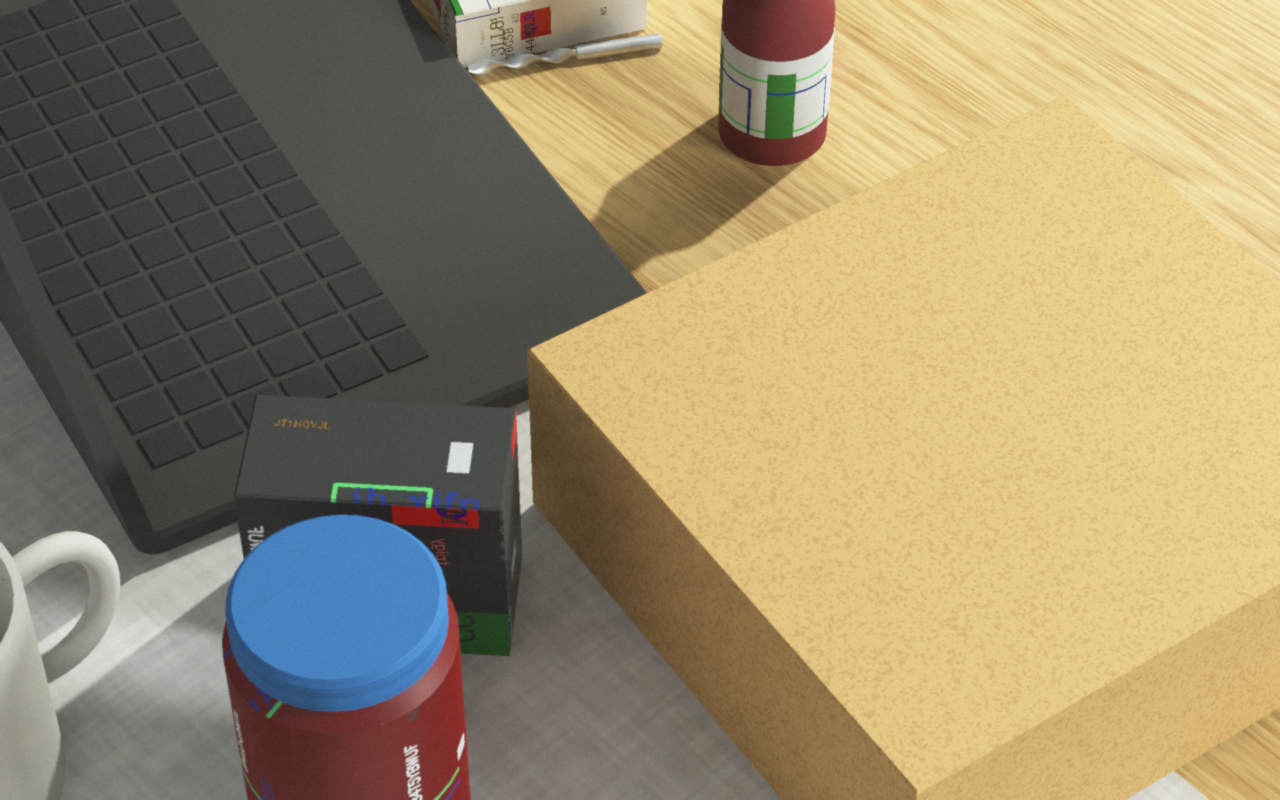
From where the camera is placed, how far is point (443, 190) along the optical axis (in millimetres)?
1116

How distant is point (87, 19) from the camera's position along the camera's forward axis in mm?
1185

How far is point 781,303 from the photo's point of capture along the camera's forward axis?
3.204ft

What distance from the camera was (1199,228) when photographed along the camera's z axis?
1.003 metres

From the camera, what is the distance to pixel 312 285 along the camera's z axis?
1.080 metres

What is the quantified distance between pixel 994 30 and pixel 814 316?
28.0 cm

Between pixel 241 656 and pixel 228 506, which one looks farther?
pixel 228 506

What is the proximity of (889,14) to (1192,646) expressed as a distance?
0.410 meters

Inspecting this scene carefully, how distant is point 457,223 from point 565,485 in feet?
0.526

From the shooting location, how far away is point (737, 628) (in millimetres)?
906

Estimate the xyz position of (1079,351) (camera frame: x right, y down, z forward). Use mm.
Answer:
(150, -17, 962)

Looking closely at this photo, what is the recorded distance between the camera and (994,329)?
3.179 ft

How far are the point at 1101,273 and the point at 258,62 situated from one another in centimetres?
37.9

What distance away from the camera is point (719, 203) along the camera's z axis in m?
1.132

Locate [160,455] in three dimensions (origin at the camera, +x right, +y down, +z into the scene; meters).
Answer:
(-0.174, 0.020, 1.020)

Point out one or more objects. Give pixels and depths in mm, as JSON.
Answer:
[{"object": "laptop", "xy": [264, 231], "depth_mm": 1098}, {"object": "jar", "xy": [345, 666], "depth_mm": 821}]

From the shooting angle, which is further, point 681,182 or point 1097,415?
point 681,182
